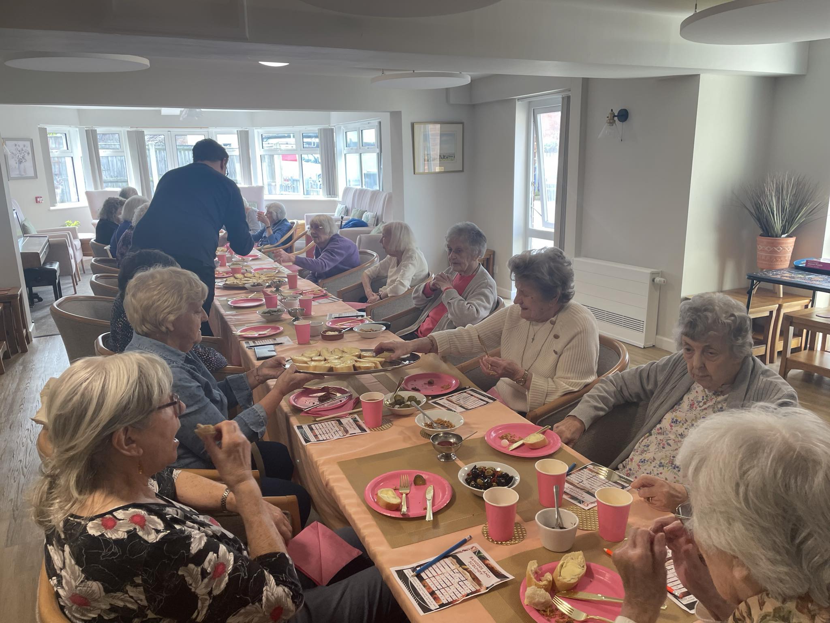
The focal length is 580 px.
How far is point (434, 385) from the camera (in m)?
2.193
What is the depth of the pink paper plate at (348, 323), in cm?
297.7
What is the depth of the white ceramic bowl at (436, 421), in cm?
181.9
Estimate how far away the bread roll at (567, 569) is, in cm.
110.3
